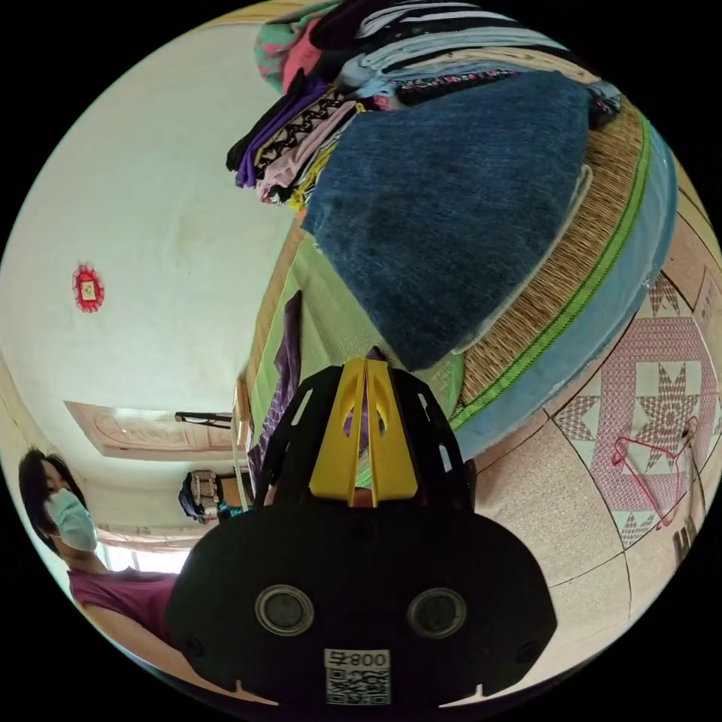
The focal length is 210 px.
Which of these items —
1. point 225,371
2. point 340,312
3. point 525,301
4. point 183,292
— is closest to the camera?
point 525,301

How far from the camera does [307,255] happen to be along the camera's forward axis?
511 millimetres

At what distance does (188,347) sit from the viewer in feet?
2.902

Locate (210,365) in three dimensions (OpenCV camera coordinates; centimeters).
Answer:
(-87.3, -1.2, 102.4)

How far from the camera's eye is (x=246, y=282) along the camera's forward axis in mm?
810

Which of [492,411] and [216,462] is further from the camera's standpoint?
[216,462]

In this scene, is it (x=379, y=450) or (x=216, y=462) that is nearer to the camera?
(x=379, y=450)

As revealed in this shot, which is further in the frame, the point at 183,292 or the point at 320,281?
the point at 183,292

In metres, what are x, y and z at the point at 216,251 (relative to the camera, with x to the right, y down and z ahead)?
(-0.601, -0.473, 0.665)

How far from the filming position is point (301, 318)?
0.461m

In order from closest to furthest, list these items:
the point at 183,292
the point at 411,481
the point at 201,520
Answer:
the point at 411,481 < the point at 183,292 < the point at 201,520

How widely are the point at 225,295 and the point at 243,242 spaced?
0.845 ft

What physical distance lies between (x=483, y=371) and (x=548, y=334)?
6.0 cm

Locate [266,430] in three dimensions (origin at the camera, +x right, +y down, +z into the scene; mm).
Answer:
(-360, 230, 714)

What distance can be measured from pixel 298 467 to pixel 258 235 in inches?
37.07

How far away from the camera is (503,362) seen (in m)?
0.146

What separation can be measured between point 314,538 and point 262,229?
3.166 feet

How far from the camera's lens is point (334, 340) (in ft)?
1.181

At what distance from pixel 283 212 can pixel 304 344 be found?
2.101 feet

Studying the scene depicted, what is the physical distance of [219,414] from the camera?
1327 mm

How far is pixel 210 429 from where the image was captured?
60.76 inches

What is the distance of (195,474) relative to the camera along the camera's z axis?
5.593 feet

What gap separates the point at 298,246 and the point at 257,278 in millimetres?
356
